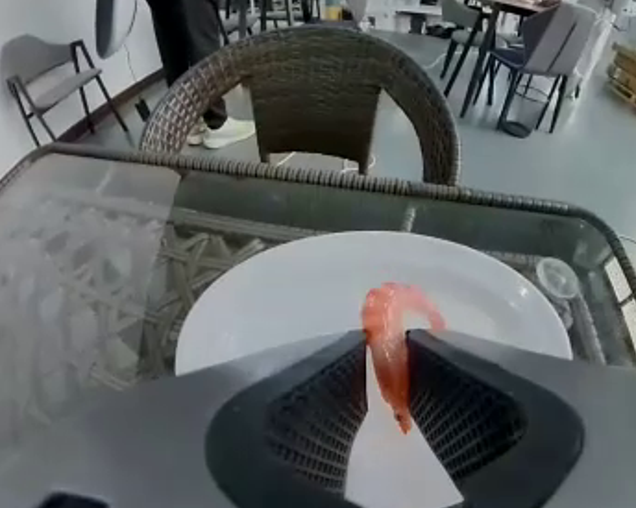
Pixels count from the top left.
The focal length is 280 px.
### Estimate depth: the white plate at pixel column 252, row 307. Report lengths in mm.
147 millimeters

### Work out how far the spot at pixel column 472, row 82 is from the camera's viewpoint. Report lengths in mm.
1256 millimeters

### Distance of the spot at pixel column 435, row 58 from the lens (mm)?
2176 millimeters

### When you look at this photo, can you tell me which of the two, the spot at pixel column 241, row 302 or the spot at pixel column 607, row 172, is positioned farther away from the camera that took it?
The spot at pixel column 607, row 172

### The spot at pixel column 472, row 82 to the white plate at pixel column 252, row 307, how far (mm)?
1756 millimeters

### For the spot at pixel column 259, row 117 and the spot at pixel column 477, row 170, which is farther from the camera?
The spot at pixel column 477, row 170

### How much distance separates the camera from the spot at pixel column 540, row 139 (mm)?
1258 millimeters

